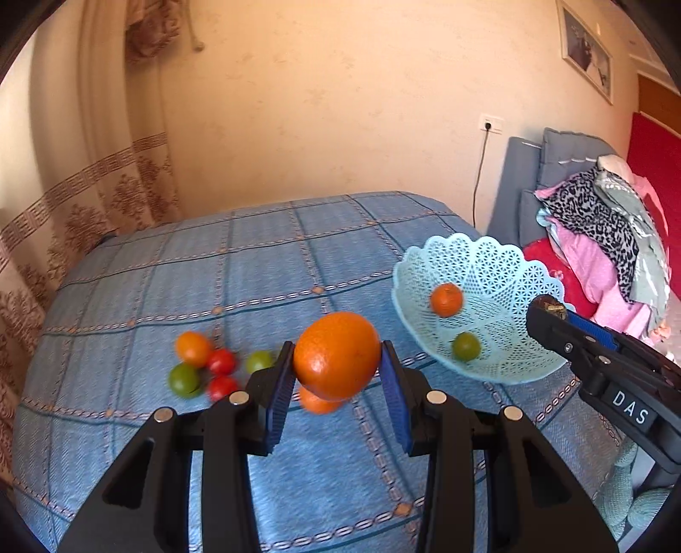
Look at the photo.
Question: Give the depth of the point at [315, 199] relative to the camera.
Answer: 544 millimeters

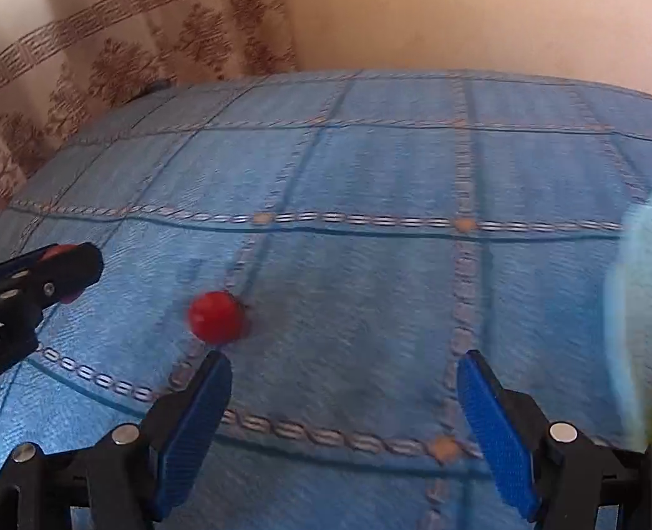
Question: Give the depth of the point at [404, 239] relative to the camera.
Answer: 214 millimeters

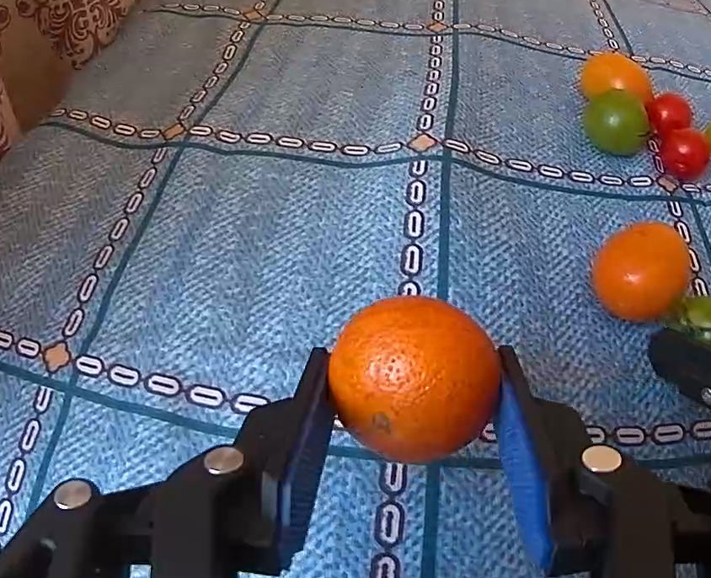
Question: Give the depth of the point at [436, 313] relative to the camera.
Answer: 108 millimeters

